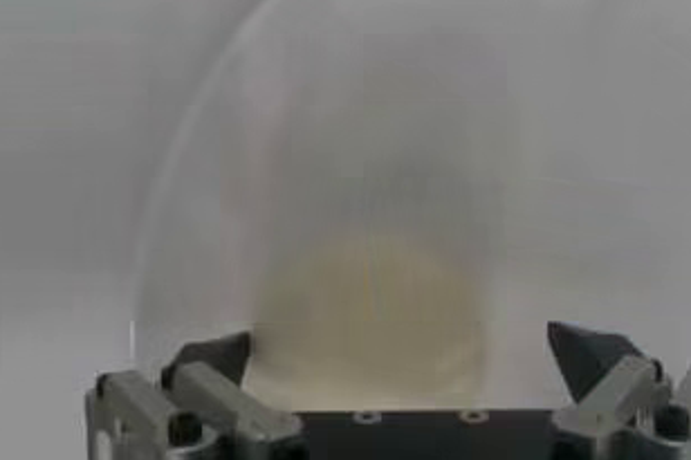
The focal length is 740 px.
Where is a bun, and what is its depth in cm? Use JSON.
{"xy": [404, 353], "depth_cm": 26.0}
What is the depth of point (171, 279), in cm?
23.4
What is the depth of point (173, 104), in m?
0.246
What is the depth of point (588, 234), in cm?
26.7
